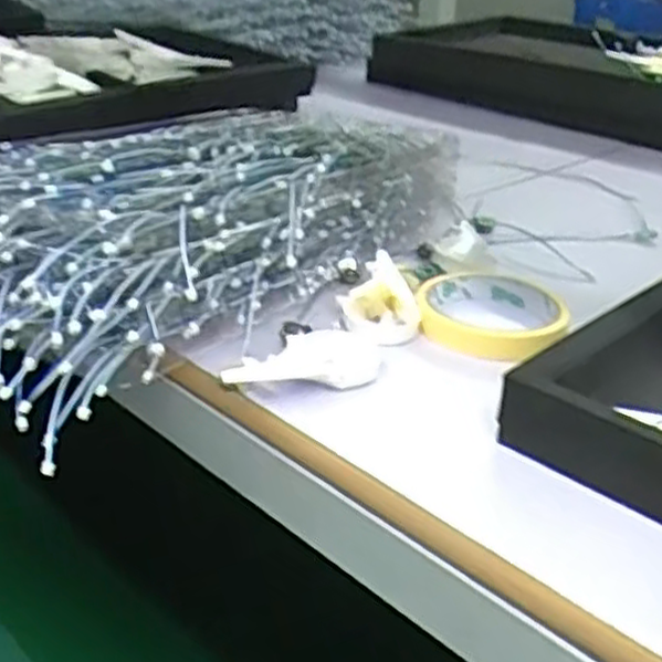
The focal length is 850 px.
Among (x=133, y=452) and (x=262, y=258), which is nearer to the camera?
(x=262, y=258)

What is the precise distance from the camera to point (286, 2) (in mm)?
1118

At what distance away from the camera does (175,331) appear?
438 millimetres

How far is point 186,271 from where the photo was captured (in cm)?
42.7

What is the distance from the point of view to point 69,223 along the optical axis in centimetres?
42.8

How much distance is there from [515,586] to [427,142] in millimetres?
421

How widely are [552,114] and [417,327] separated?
20.94 inches

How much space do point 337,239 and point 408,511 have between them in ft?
0.80

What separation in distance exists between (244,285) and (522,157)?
1.476 feet

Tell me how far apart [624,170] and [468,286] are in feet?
1.21

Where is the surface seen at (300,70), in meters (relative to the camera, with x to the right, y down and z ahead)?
(-0.033, -0.275, 0.904)

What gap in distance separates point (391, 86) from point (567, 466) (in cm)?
79.0

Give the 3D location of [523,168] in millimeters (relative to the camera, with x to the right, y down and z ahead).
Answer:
(181, -153, 806)

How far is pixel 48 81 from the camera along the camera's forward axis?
0.76 m

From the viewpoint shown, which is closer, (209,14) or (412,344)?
(412,344)

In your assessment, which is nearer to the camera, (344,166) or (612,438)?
(612,438)

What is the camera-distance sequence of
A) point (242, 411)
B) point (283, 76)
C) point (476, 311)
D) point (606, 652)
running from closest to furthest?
point (606, 652) < point (242, 411) < point (476, 311) < point (283, 76)

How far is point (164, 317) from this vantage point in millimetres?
431

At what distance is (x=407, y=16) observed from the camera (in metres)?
1.31

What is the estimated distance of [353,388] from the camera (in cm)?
43.8

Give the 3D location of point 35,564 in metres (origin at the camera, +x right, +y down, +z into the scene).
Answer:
(-0.359, 0.284, 1.031)

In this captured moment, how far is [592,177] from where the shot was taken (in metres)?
0.82

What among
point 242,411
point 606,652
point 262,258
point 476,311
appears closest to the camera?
point 606,652
